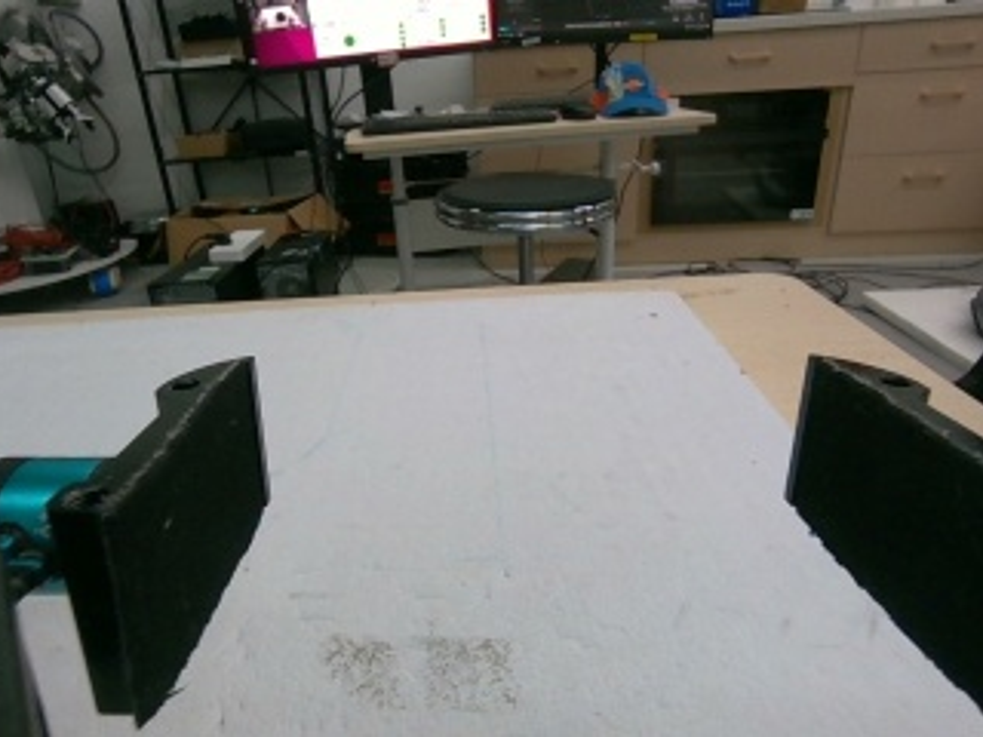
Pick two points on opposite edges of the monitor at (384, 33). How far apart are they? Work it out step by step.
Actual size: about 59.9 cm
Endpoints: (250, 33), (493, 33)
Size in the image = 493 - 250 = 243 px
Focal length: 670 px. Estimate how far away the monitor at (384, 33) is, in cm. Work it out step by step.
Distance from the camera = focal length * actual size / size in the image = 670 * 59.9 / 243 = 165.2 cm
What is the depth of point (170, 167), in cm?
322.5
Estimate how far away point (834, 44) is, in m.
2.35
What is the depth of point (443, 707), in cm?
16.5
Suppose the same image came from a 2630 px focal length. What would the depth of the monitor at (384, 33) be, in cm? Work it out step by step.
Distance from the camera = focal length * actual size / size in the image = 2630 * 59.9 / 243 = 648.3 cm
